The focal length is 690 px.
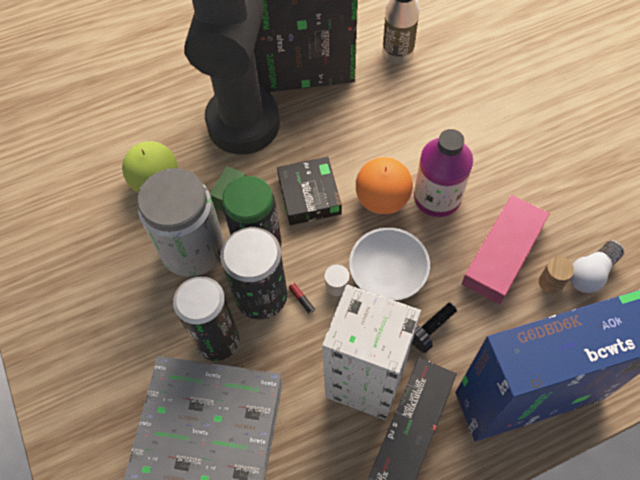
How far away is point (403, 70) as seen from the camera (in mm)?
1018

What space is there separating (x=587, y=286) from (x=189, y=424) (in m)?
0.488

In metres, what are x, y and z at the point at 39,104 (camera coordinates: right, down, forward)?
(-0.409, -0.197, 1.005)

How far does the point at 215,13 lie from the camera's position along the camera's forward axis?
74.9 centimetres

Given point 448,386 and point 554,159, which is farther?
point 554,159

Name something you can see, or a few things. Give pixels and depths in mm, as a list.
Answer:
- bowl [389,263]: 870 mm
- block [505,249]: 847 mm

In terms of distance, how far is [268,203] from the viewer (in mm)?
777

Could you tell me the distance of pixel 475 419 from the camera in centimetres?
74.0

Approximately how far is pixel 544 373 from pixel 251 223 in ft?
1.163

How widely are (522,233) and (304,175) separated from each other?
287mm

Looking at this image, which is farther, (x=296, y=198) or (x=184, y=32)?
(x=184, y=32)

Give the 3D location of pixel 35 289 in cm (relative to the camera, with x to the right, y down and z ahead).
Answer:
(-35.9, 6.2, 86.9)

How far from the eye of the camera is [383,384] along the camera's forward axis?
2.184 ft

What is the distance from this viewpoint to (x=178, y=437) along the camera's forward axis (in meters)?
0.748

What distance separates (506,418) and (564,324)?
125mm

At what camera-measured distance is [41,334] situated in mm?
841

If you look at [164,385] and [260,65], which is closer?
[164,385]

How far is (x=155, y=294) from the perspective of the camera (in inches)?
33.95
